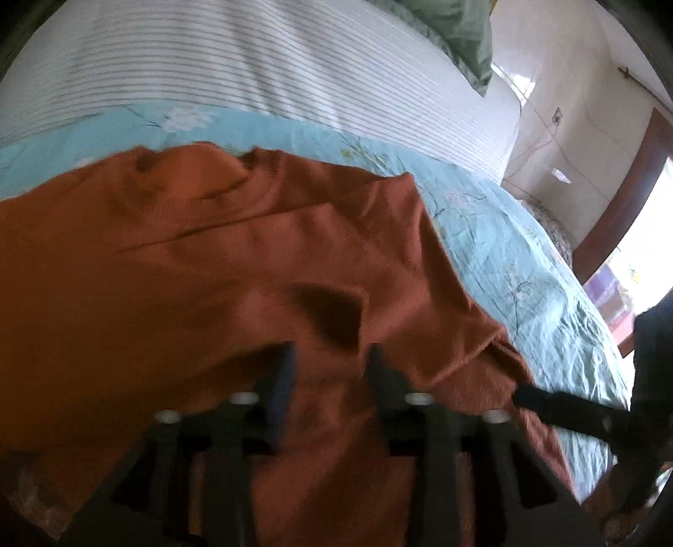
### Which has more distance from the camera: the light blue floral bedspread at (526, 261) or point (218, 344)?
The light blue floral bedspread at (526, 261)

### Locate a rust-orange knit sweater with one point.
(210, 269)

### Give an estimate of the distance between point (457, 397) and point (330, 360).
Approx. 8.6 centimetres

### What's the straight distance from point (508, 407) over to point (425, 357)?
Approx. 8.1 centimetres

